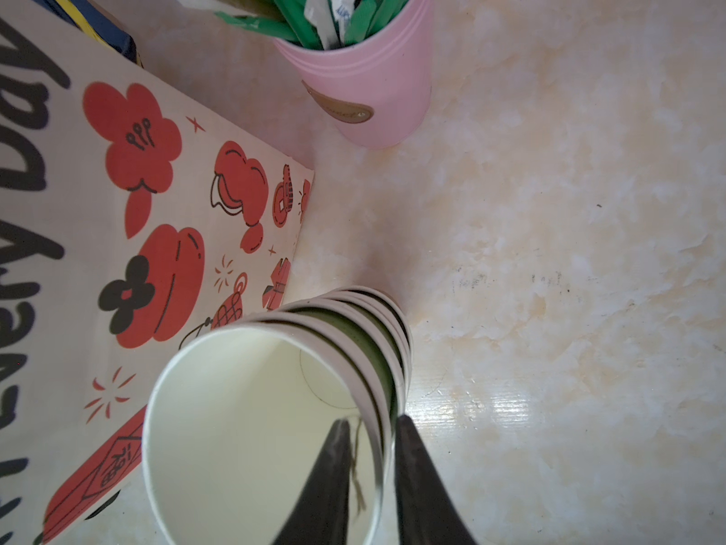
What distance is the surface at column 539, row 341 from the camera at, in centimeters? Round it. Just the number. 29
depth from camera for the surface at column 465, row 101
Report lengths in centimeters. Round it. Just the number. 29
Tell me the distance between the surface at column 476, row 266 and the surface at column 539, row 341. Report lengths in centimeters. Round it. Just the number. 9
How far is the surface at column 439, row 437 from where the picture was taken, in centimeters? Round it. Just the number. 31
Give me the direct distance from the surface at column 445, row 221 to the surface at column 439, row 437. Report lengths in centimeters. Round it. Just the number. 20
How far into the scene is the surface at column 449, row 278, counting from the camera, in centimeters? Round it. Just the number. 30
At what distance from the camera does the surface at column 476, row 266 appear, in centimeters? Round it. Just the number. 29
